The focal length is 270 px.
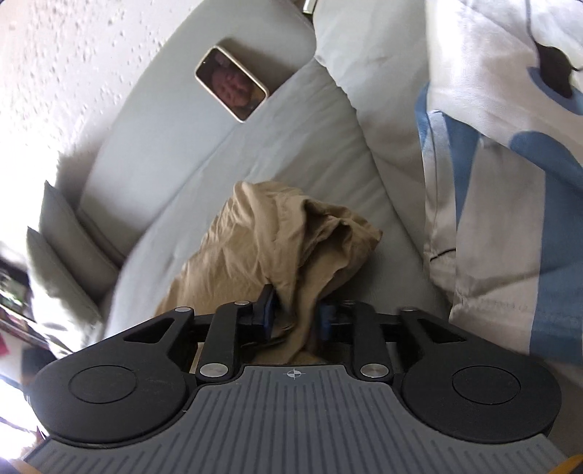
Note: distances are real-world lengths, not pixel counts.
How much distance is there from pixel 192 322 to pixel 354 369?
5.8 centimetres

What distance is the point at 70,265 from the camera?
0.75 m

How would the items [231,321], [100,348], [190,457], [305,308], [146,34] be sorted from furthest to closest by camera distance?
1. [146,34]
2. [305,308]
3. [231,321]
4. [100,348]
5. [190,457]

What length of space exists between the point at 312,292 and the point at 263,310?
0.03 meters

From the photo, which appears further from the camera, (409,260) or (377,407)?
(409,260)

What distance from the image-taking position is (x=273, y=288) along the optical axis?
0.12 metres

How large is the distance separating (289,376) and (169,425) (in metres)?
0.03

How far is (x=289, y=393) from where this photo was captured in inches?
2.06

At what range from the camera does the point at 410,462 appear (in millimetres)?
32

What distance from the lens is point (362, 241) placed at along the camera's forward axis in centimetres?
12.8

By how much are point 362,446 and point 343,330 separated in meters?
0.06

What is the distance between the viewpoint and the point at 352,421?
0.04m

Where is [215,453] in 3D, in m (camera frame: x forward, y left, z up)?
(0.035, 0.014, -0.037)

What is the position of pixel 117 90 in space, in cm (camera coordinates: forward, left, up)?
(50.5, 45.9, 38.3)

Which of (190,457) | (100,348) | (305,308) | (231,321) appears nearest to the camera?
(190,457)

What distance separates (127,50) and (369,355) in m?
0.74

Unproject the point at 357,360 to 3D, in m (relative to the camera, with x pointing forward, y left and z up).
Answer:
(0.063, -0.015, -0.030)

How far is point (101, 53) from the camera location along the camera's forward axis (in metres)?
0.41

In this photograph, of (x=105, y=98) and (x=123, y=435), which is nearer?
(x=123, y=435)

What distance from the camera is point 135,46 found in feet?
1.42

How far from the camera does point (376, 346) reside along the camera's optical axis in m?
0.07

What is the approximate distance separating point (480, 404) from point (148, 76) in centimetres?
70.1
